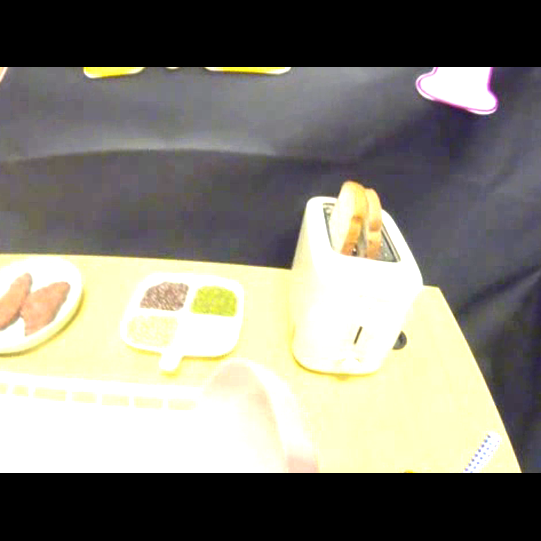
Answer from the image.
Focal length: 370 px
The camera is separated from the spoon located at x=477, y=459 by 20.7 cm.
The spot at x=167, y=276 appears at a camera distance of 59.8 cm.
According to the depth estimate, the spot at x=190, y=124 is 57.0 cm from the camera.
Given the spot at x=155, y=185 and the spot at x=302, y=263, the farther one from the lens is the spot at x=155, y=185.
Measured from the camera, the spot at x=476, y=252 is 73.6 cm away.
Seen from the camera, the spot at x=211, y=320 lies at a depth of 50.7 cm.
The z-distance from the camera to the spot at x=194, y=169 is 62.2 cm.
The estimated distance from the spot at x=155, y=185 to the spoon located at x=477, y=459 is 65.4 cm.
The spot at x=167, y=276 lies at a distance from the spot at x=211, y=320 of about 14.5 cm.
